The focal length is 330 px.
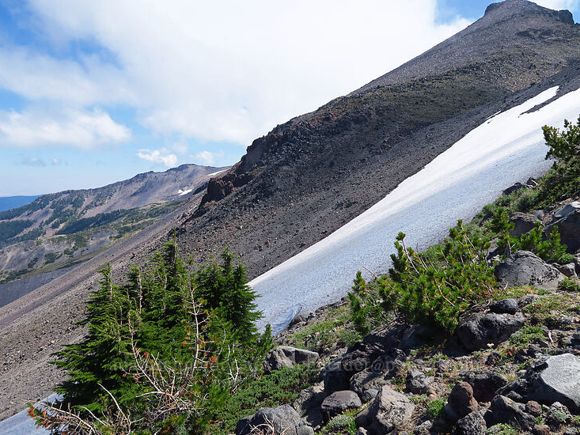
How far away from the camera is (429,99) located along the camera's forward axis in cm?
4207

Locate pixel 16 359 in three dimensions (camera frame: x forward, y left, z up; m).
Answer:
(27.42, 21.98, -11.37)

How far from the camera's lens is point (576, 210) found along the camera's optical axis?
7645 mm

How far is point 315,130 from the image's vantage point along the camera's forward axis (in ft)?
141

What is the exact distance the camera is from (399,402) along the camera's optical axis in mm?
4795

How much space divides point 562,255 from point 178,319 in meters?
9.57

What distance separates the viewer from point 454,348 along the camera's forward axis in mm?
5677

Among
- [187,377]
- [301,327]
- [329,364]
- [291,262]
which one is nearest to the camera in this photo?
[187,377]

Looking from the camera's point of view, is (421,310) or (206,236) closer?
(421,310)

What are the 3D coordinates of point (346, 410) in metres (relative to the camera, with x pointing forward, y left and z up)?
(5.44, -0.92, -3.10)

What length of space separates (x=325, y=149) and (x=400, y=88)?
18.1 m

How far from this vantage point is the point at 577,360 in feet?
12.8

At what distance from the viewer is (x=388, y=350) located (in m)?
6.48

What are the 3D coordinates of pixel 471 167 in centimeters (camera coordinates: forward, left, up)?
(2089, -1145, 319)

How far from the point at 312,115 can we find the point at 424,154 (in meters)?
29.9

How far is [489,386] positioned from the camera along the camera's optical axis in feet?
14.0

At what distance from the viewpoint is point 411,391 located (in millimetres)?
5135

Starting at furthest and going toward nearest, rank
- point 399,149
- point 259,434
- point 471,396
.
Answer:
point 399,149 → point 259,434 → point 471,396

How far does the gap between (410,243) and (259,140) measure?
4053cm

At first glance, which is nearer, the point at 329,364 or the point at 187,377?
the point at 187,377

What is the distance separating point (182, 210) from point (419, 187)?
59.7m

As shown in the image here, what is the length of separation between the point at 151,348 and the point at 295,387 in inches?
143

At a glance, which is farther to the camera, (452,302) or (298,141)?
(298,141)
